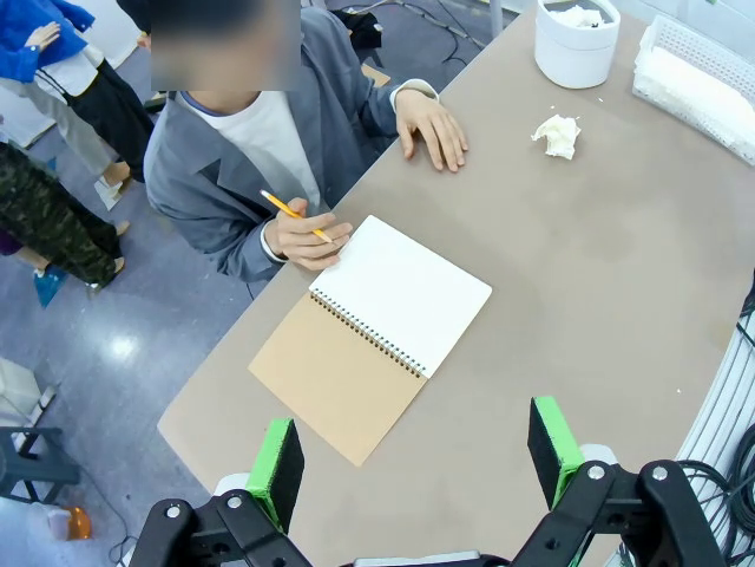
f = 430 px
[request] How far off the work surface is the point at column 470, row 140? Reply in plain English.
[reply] Its height is 0.0 inches.
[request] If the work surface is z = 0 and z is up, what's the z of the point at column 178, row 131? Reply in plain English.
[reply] Its height is 7.4 inches.
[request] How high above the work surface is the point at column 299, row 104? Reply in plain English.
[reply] It's 4.5 inches up.
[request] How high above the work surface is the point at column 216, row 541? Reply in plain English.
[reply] It's 17.2 inches up.
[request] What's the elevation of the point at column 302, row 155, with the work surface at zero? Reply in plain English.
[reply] Its height is 1.7 inches.
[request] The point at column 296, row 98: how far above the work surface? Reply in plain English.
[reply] Its height is 4.8 inches.
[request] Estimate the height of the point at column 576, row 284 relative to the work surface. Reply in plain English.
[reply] Its height is 0.0 inches.
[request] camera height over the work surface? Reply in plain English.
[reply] It's 20.7 inches up.
